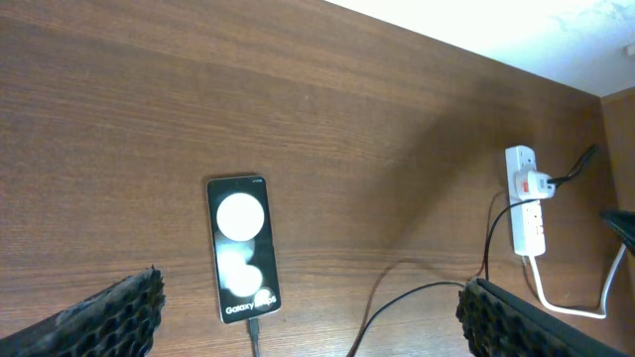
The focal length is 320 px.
Is pixel (581, 315) at a shallower depth than pixel (342, 198)? Reply YES or NO.
=> NO
In this picture, how far from the camera is pixel (267, 259)?
=> 39.5 cm
Which one is closer up, pixel (258, 240) or pixel (442, 262)?
=> Pixel (258, 240)
